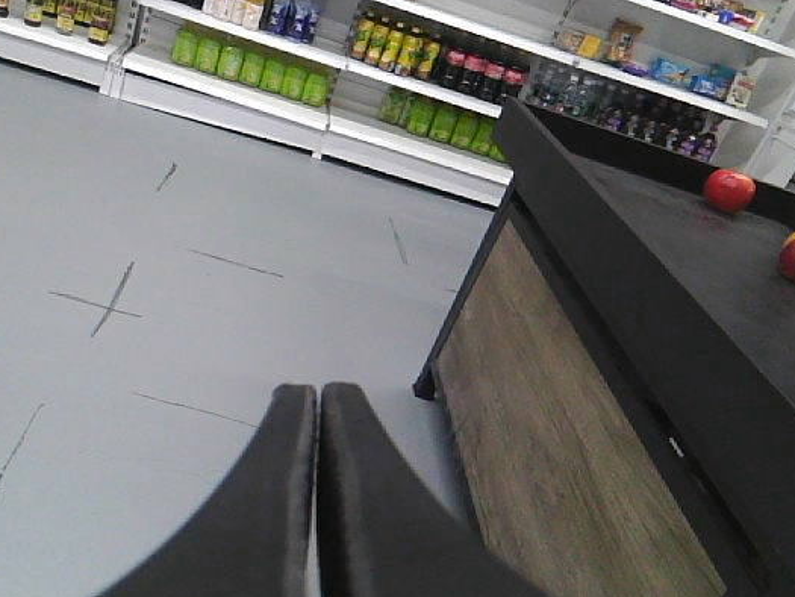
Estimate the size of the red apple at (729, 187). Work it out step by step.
True size ≈ 6.8 cm
Edges: (719, 210), (737, 173)
Apparent size = √((737 − 719)² + (210 − 173)²) = 41 px
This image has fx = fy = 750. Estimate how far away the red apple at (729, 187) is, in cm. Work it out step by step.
Distance from the camera = focal length × true size / apparent size = 750 × 6.8 / 41 = 124.4 cm
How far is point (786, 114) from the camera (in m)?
2.956
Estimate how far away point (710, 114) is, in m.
3.483
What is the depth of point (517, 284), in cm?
150.5
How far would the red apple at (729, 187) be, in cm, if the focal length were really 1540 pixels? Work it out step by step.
Distance from the camera = focal length × true size / apparent size = 1540 × 6.8 / 41 = 255.4 cm
